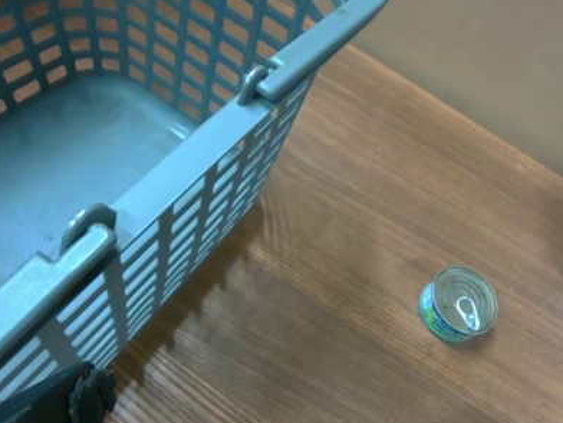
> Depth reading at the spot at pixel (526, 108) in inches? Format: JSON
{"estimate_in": 24.5}
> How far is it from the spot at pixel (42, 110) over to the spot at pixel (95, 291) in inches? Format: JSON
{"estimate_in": 12.6}
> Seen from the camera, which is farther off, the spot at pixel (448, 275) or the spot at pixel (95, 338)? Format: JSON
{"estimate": "spot at pixel (448, 275)"}
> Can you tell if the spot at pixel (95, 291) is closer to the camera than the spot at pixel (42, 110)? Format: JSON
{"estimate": true}
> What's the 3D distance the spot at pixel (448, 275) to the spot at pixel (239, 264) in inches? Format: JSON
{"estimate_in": 8.6}
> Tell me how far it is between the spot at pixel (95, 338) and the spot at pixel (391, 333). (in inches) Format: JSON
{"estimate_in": 11.4}
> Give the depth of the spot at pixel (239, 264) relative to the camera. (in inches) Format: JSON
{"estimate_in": 18.6}
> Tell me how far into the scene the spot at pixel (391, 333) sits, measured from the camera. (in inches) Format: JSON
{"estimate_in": 18.2}
